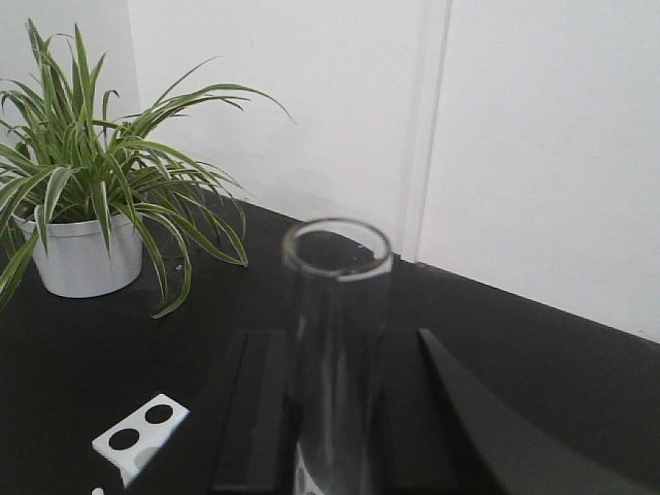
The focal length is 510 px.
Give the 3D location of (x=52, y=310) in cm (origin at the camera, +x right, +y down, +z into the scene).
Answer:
(-39.1, 11.3, 72.1)

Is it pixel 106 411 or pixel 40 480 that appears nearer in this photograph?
pixel 40 480

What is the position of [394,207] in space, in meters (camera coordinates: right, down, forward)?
(0.113, -0.041, 0.900)

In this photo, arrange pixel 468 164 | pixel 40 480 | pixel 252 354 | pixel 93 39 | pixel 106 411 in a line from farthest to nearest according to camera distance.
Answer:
pixel 93 39 > pixel 468 164 > pixel 106 411 > pixel 40 480 > pixel 252 354

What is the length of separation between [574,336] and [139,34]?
3.424 feet

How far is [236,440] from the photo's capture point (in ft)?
0.281

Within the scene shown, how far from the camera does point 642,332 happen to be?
0.731 meters

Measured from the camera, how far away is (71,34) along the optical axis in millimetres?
1032

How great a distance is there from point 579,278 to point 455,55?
378 mm

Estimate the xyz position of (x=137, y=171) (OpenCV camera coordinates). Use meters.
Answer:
(-0.269, -0.083, 0.713)

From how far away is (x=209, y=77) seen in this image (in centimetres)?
104.9

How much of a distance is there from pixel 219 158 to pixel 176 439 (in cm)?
107.1

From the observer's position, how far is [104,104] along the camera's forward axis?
80.6 centimetres

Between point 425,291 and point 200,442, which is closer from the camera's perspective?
point 200,442

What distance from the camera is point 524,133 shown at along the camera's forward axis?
732mm

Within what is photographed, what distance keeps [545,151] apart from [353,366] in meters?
0.711

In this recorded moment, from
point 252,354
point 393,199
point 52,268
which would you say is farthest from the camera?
point 393,199

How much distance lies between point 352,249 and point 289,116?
88.7 cm

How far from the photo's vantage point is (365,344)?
0.094m

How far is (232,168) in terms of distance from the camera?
1102 mm

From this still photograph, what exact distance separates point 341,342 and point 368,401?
0.014 metres

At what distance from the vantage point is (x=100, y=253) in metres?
0.724

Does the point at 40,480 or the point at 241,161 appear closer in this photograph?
the point at 40,480
